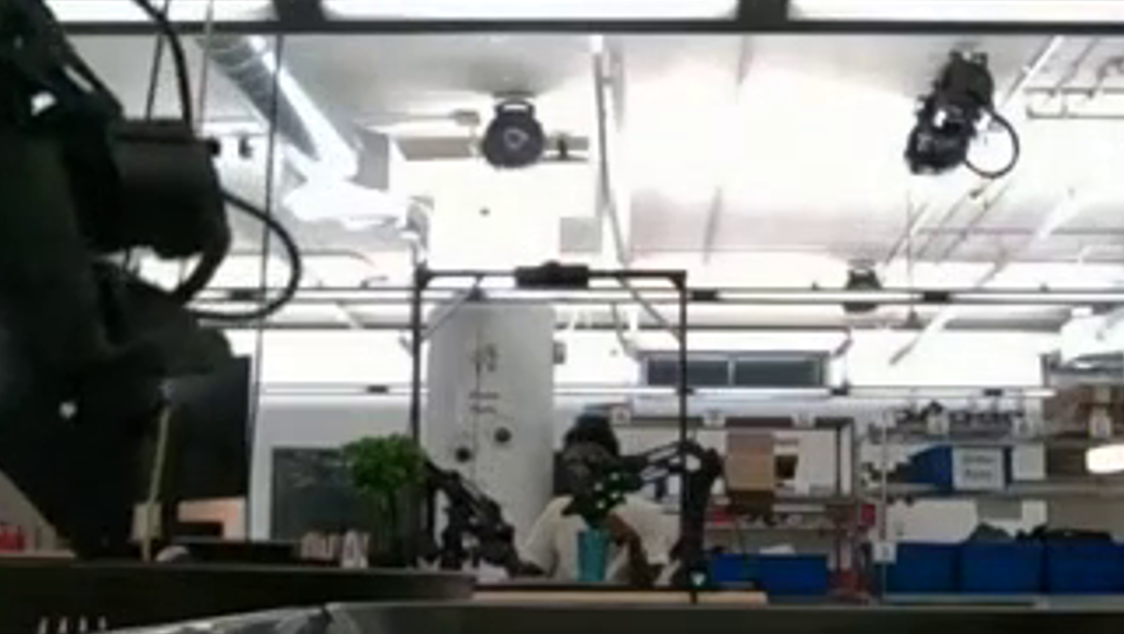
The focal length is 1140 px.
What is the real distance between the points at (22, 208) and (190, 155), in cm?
10.0
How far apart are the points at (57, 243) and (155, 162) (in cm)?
7.5
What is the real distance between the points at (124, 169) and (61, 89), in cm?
4.8
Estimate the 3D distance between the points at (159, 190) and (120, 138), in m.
0.032
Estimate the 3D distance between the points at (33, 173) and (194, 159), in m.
0.090
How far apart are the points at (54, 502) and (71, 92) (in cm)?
20.2
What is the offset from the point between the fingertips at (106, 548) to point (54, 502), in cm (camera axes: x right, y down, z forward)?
-2.2, -2.4, -0.9
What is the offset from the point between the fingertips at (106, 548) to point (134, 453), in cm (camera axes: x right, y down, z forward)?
1.8, -4.8, -0.7
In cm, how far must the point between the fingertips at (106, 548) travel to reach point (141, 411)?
7.3
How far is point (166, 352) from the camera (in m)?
0.518
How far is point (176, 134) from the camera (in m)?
0.630
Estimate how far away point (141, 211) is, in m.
0.596
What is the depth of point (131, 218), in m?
0.595
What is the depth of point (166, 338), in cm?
51.9
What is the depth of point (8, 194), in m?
0.542
